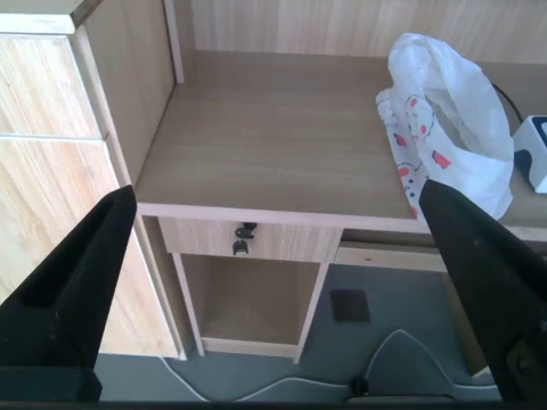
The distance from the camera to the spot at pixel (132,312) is 70.7 cm.
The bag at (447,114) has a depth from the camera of 59.0 cm.
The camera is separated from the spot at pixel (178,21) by 61.2 cm.
